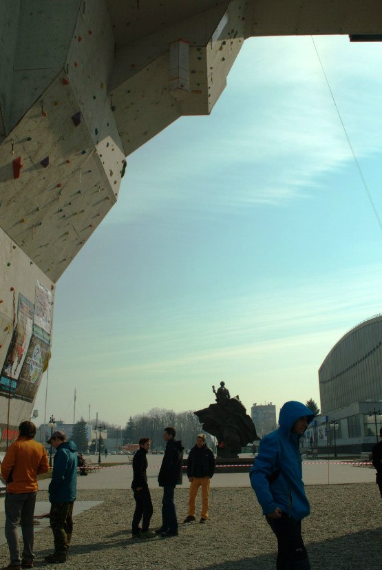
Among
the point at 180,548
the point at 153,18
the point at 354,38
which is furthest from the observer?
the point at 354,38

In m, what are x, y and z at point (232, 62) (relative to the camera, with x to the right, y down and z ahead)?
(0.89, -4.77, 11.52)

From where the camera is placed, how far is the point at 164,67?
396 inches

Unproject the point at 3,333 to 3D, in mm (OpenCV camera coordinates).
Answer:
(-3303, 856, 9445)

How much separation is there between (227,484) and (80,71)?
1324 centimetres

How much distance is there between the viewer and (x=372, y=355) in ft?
236

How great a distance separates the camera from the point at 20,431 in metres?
6.60

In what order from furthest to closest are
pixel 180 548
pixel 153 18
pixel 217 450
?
pixel 217 450 > pixel 153 18 > pixel 180 548

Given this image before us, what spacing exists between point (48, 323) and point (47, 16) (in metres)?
6.32

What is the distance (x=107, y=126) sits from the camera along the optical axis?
10034 millimetres

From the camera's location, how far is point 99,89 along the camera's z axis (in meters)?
9.36

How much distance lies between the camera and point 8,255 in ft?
30.6

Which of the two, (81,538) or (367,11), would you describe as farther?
(367,11)

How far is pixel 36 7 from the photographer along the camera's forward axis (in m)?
8.23

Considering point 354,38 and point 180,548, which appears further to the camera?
point 354,38

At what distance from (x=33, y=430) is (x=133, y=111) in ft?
21.7

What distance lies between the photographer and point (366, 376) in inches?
2906

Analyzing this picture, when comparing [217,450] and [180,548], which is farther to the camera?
[217,450]

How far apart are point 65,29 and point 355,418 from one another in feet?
220

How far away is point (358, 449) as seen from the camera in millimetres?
60354

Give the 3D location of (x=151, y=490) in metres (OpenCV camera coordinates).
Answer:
(-1.20, 6.21, 16.04)

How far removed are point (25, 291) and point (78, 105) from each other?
3.72 meters

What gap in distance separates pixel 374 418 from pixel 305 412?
64440 millimetres
